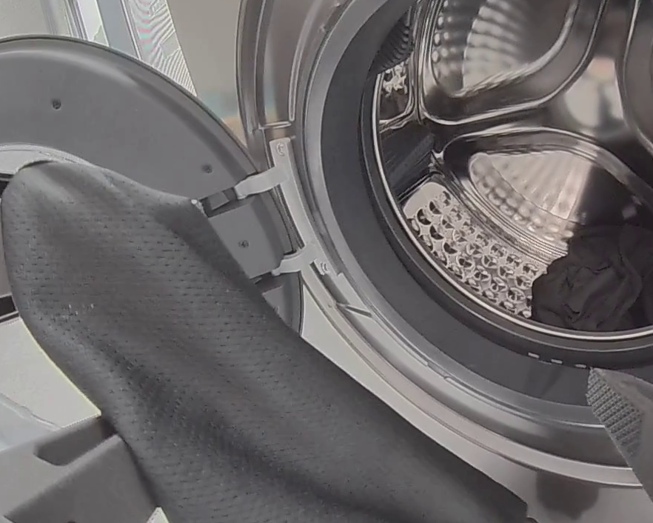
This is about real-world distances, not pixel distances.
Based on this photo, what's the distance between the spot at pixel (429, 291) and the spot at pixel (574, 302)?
They're about 140 millimeters apart.

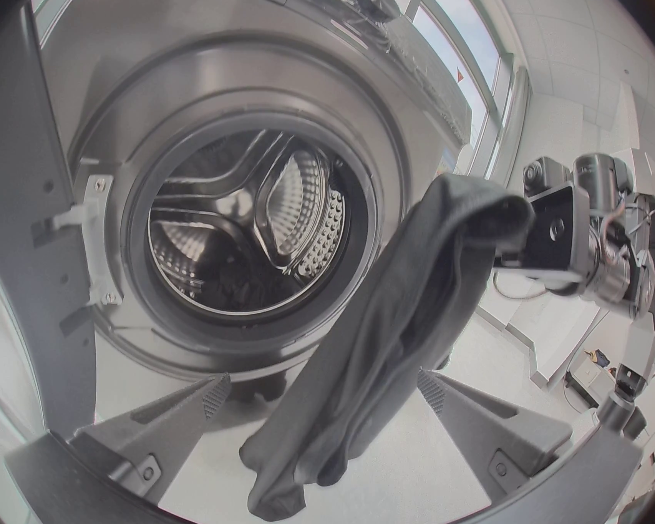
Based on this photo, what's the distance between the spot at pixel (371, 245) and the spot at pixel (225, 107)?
They're about 256 millimeters apart.

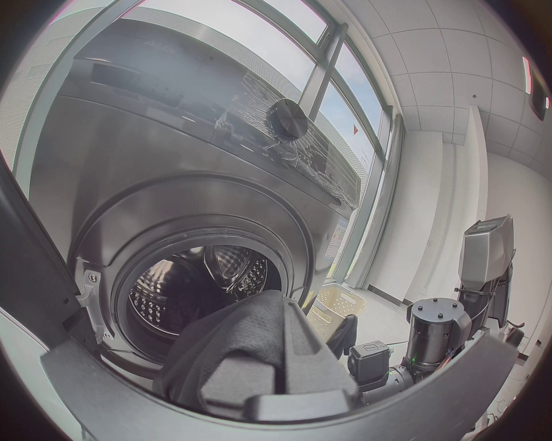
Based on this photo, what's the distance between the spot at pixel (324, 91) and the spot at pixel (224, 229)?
They're about 1231 millimeters apart.

